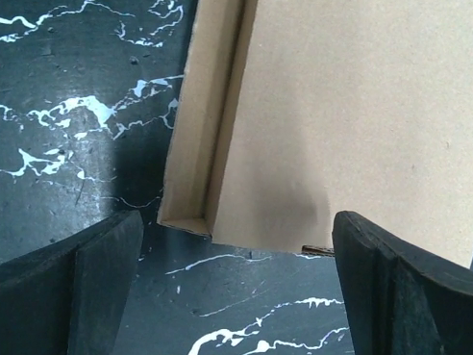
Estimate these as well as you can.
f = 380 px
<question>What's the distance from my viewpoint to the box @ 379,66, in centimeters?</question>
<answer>around 15.7 centimeters</answer>
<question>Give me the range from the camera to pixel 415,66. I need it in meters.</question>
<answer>around 0.160 meters</answer>
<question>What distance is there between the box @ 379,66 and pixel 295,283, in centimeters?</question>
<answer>around 11.8 centimeters</answer>
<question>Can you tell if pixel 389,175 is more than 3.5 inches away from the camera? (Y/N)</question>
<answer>Y</answer>
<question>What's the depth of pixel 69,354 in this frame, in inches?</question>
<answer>around 3.8 inches</answer>
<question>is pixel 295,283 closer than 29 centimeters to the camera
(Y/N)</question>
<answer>Y</answer>
